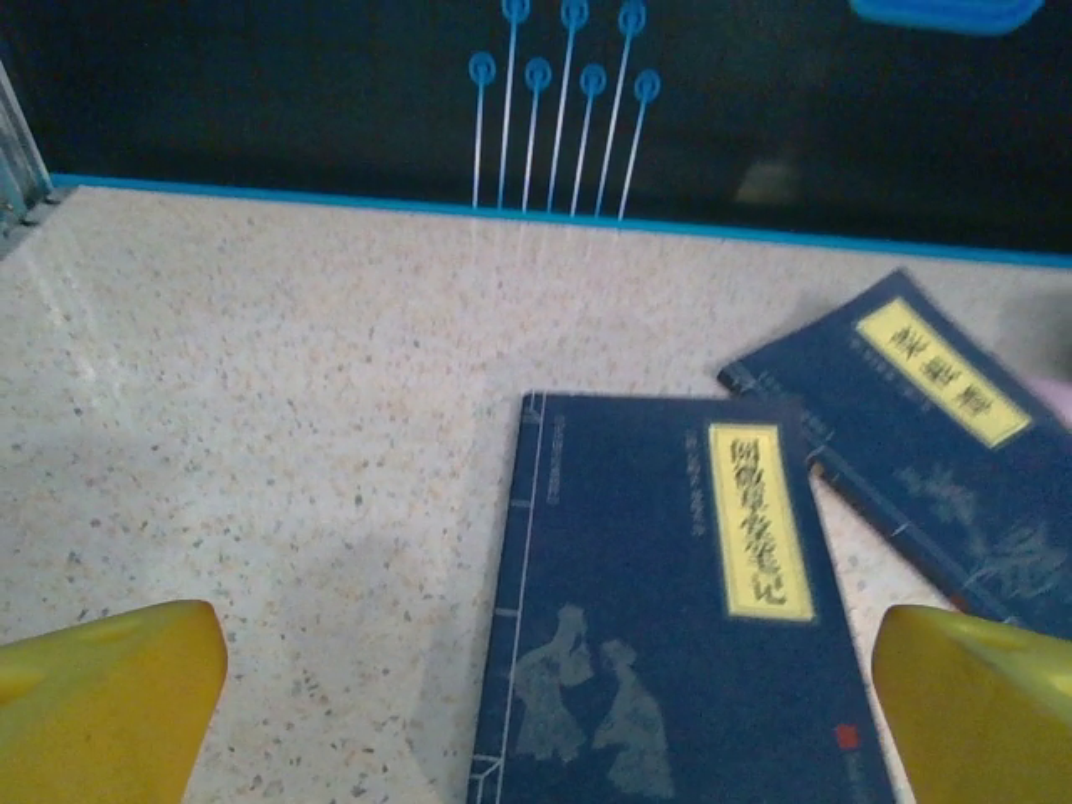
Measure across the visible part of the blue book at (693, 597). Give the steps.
Actual size ≈ 12.9 cm
Opposite edges: (494, 597), (841, 597)
Size in pixels = 841 - 494 = 347 px
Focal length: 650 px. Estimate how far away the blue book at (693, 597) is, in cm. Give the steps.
Distance = focal length · actual size / size in pixels = 650 · 12.9 / 347 = 24.2 cm
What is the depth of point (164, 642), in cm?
8.1
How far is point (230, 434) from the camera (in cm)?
29.0
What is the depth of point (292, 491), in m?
0.272
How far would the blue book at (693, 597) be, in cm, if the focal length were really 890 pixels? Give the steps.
Distance = focal length · actual size / size in pixels = 890 · 12.9 / 347 = 33.1 cm
